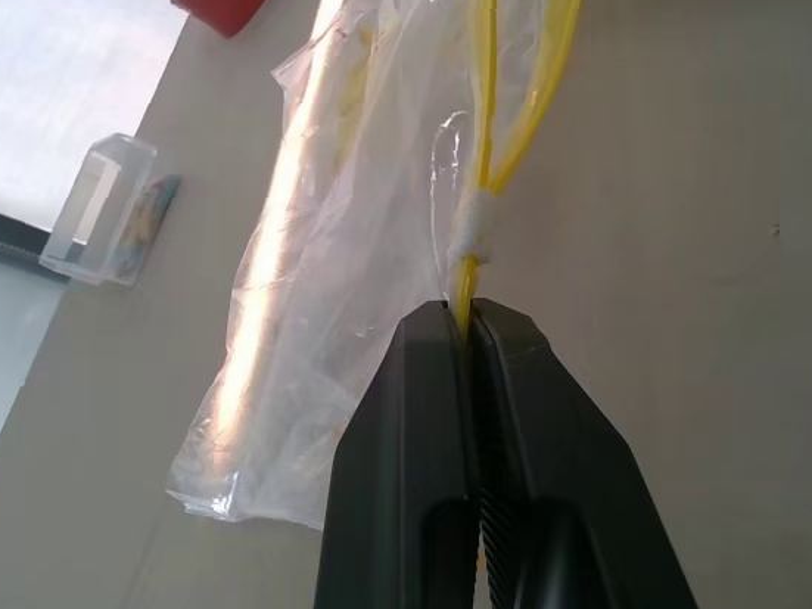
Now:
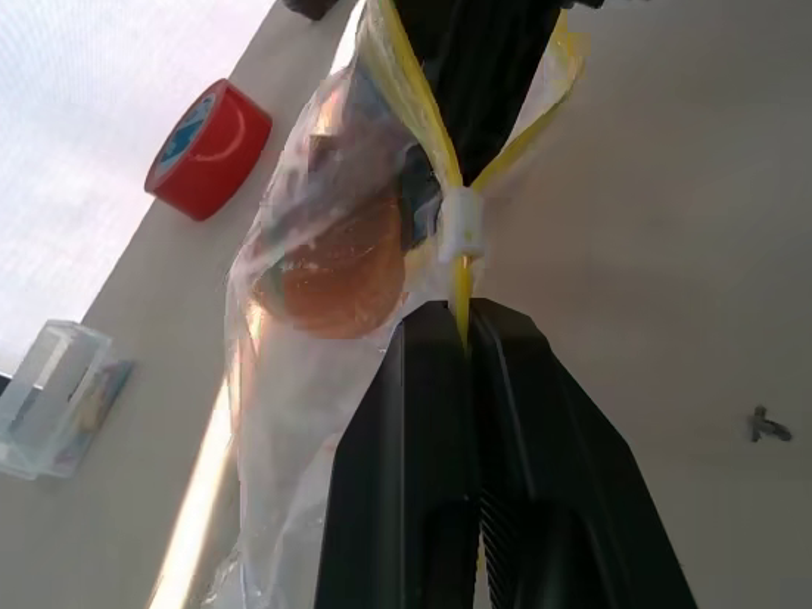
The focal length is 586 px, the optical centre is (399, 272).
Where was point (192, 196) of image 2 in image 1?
[220, 9]
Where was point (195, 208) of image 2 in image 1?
[224, 22]
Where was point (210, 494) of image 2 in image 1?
[273, 257]
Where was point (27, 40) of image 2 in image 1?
out of view
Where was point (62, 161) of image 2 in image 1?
[79, 8]
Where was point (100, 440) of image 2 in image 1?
[156, 251]
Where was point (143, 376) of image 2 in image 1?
[191, 187]
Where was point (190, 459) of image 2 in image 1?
[249, 236]
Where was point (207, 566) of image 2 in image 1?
[277, 312]
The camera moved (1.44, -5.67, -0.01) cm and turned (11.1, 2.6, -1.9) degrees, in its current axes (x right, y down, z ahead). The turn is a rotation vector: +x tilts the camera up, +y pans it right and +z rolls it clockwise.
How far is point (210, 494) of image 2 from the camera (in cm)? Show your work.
In image 1: (273, 257)
Lens distortion: small
Without the rotation = (273, 257) rotated by (-11.1, -2.6, 1.9) degrees = (242, 367)
Shift in y = 367 - 494 = -127 px
Pixels from centre = 367 - 272 = 95 px
Depth = (focal length * move down - pixels from centre * move ahead) / shift = (586 * (-5.67) - 95 * (-0.01)) / (-127) = (-3322.62 - (-0.95)) / (-127) = -3321.67 / (-127) = 26.2 cm
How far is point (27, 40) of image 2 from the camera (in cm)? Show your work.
In image 1: out of view, so can't triangulate
Depth ≈ 72.2 cm
